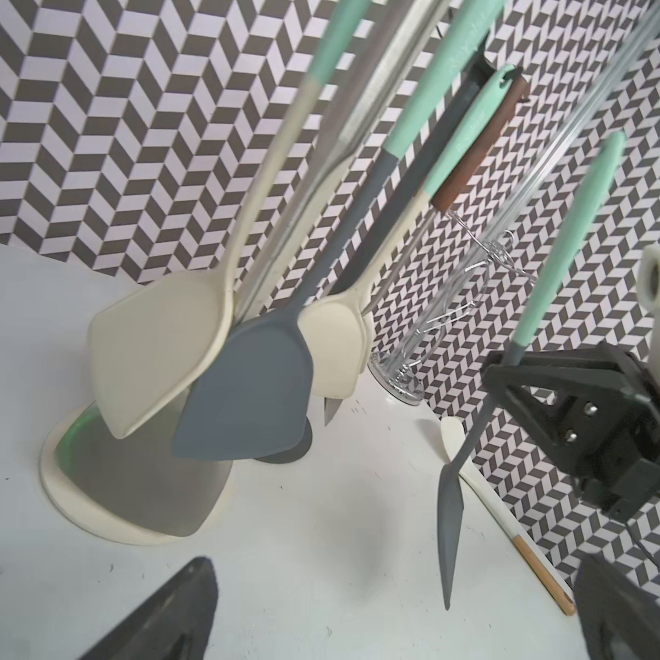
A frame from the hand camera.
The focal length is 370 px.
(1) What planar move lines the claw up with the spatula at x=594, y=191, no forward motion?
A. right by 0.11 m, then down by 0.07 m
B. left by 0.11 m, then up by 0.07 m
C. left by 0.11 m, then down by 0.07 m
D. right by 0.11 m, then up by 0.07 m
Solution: D. right by 0.11 m, then up by 0.07 m
